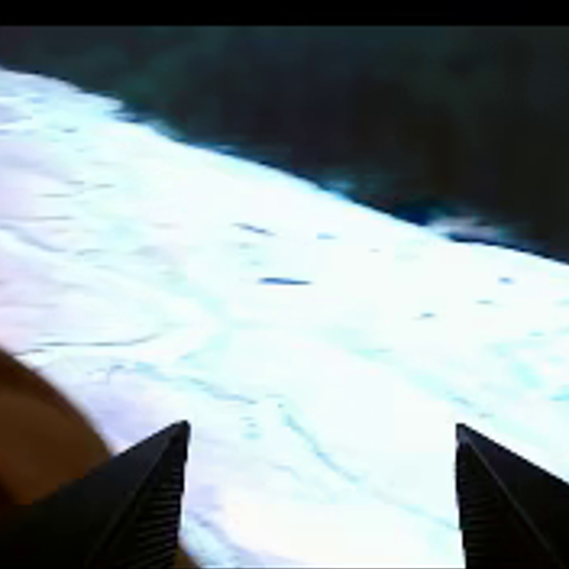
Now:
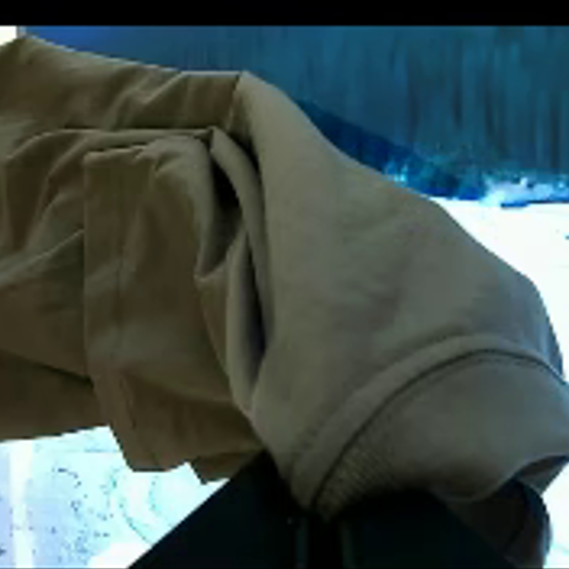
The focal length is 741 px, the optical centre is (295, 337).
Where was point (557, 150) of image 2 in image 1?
[525, 197]
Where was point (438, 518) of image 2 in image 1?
on the gripper
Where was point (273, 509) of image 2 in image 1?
on the gripper
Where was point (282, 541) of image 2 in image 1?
on the gripper
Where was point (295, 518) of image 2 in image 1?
on the gripper
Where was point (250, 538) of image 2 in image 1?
on the gripper
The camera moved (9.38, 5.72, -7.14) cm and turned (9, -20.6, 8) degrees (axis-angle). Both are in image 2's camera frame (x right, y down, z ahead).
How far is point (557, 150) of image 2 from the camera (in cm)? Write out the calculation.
In image 1: (525, 197)
Lens distortion: small
Corrected for the turn = (525, 197) rotated by (-9, 20.6, -8) degrees = (840, 243)
Shift in x = 840 - 557 = 283 px
Pixels from centre = 840 - 295 = 545 px
Depth = (focal length * move right - pixels from centre * move ahead) / shift = (741 * 9.38 - 545 * (-7.14)) / 283 = (6950.58 - (-3891.3)) / 283 = 10841.88 / 283 = 38.3 cm
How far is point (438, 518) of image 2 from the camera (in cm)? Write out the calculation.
In image 1: it moves with the camera, so can't triangulate
Depth ≈ 11.6 cm
